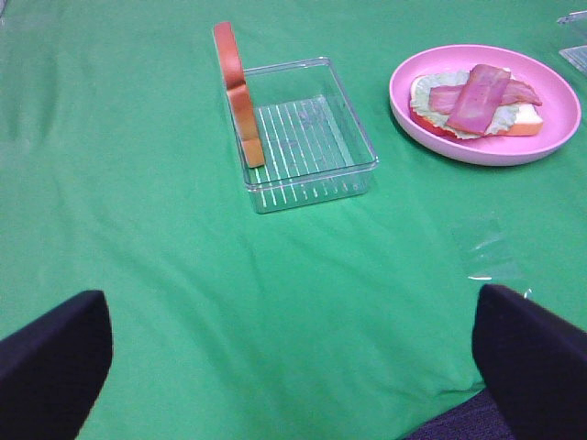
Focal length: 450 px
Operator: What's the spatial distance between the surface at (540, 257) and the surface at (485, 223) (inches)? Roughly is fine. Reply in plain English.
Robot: Best guess: 2 in.
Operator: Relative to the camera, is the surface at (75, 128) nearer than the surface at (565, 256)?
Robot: No
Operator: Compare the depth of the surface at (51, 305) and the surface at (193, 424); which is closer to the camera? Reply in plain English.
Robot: Pretty sure it's the surface at (193, 424).
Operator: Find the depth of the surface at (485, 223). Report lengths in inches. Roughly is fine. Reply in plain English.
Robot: 17 in.
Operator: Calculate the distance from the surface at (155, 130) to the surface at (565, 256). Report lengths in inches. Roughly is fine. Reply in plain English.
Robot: Just about 18 in.
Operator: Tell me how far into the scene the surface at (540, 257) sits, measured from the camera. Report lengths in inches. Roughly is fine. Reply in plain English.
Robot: Depth: 16 in.
